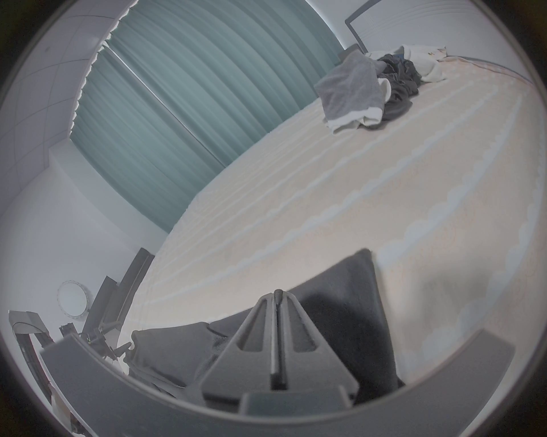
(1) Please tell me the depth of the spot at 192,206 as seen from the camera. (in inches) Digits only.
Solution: 39.5
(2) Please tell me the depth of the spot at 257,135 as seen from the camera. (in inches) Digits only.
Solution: 53.8
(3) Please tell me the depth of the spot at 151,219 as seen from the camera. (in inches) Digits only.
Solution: 78.5
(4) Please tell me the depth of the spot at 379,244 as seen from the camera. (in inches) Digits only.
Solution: 4.2
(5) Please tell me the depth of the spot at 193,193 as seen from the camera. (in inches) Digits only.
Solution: 69.3
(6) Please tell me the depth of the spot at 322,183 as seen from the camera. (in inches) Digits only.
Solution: 8.3
